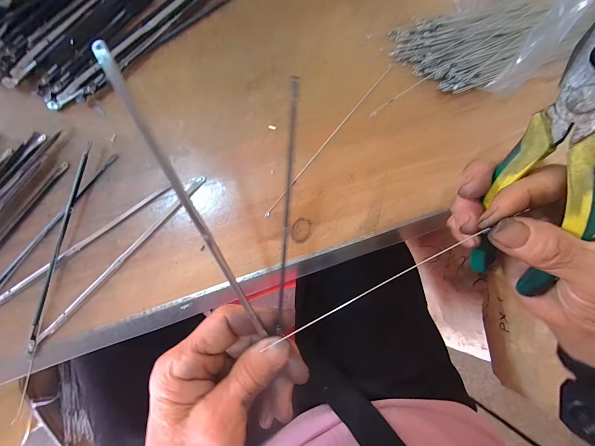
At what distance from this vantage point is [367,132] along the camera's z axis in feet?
0.760

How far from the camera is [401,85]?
0.232m

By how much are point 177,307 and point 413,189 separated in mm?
224

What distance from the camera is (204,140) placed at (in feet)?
0.722

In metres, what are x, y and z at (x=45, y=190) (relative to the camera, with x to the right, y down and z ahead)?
(-0.196, -0.025, 0.206)

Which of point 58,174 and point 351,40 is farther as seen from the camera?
point 351,40

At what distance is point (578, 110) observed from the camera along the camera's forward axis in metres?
0.117

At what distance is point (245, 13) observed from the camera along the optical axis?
21.9 cm

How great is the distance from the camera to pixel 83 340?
0.689ft

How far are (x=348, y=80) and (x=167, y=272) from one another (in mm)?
222

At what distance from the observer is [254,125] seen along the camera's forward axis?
223mm

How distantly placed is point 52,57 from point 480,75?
34.2cm

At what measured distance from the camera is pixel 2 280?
203 mm

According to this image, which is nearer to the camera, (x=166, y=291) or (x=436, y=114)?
(x=166, y=291)

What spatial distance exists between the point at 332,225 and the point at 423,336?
0.208 metres

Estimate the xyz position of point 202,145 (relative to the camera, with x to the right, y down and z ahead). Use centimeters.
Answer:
(-7.8, -6.5, 22.0)

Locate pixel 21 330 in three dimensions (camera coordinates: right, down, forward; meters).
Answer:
(-0.211, 0.082, 0.202)

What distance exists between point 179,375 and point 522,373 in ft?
1.294

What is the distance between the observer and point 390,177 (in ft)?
0.768

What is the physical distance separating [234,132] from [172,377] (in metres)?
0.179
